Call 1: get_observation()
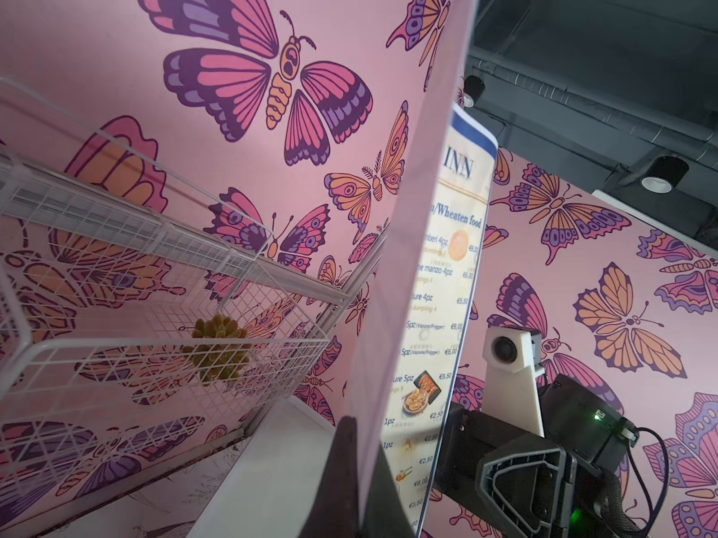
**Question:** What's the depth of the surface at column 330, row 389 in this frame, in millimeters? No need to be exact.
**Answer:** 770

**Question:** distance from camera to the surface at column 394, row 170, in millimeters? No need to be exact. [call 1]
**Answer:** 652

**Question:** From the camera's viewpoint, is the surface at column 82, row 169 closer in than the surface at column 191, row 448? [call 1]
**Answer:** yes

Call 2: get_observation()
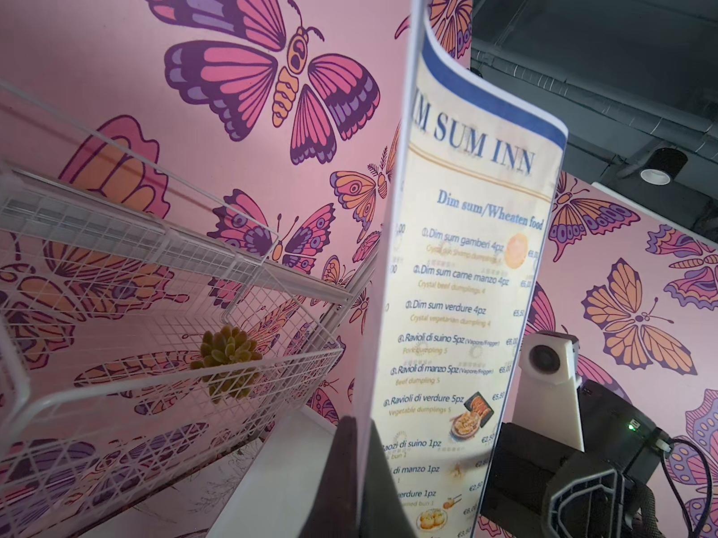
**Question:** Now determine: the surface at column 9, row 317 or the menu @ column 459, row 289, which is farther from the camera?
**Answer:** surface at column 9, row 317

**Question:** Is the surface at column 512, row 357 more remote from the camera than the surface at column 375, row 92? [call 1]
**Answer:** no

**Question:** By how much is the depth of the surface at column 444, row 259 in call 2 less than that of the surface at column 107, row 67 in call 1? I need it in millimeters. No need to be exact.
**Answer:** 100

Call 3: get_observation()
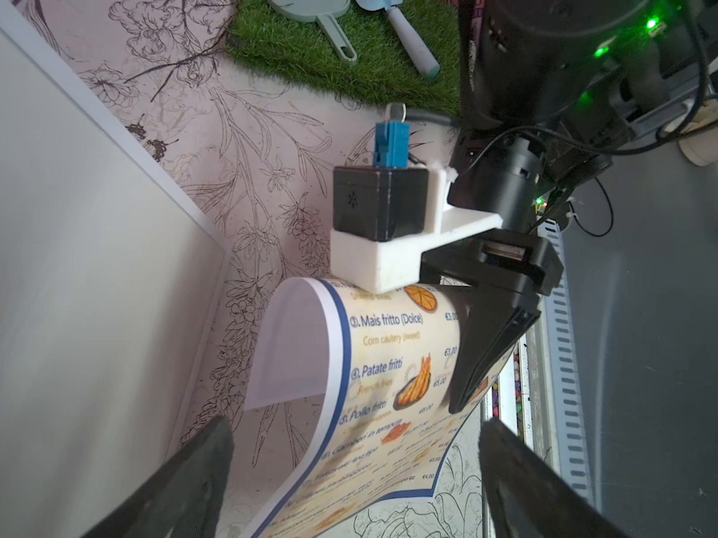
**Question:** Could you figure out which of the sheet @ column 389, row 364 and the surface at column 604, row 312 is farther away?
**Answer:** surface at column 604, row 312

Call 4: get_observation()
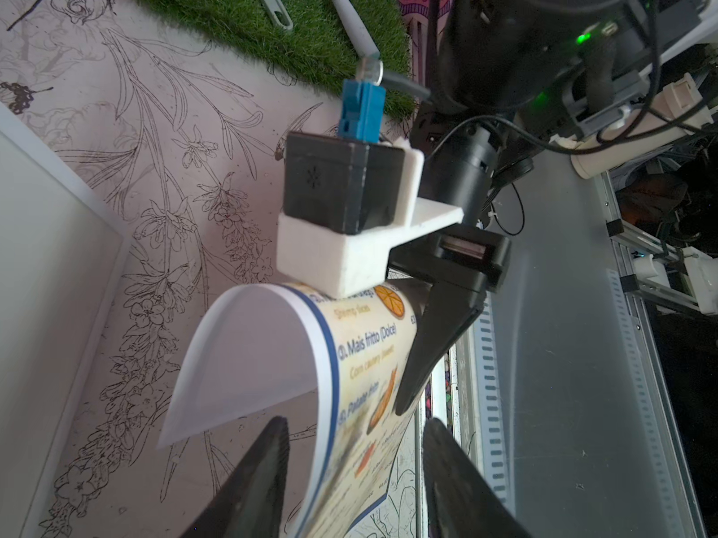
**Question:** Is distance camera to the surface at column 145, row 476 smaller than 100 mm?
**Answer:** no

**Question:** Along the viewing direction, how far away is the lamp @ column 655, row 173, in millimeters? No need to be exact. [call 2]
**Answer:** 1775

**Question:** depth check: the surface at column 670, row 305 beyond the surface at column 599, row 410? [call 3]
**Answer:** yes

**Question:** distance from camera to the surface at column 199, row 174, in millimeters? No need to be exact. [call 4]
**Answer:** 285

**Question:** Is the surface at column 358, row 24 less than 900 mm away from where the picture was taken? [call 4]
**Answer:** yes

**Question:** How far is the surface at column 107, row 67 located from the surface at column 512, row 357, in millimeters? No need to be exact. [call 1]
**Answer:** 382

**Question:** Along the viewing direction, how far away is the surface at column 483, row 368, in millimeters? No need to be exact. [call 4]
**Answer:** 379

